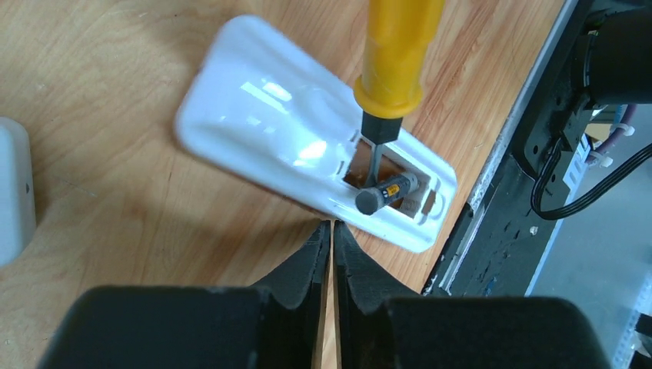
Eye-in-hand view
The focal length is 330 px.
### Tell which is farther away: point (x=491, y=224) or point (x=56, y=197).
point (x=491, y=224)

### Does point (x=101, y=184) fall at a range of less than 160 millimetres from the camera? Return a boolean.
true

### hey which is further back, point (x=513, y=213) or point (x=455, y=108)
point (x=513, y=213)

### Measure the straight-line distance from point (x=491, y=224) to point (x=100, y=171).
223 millimetres

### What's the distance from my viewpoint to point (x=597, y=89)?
233 millimetres

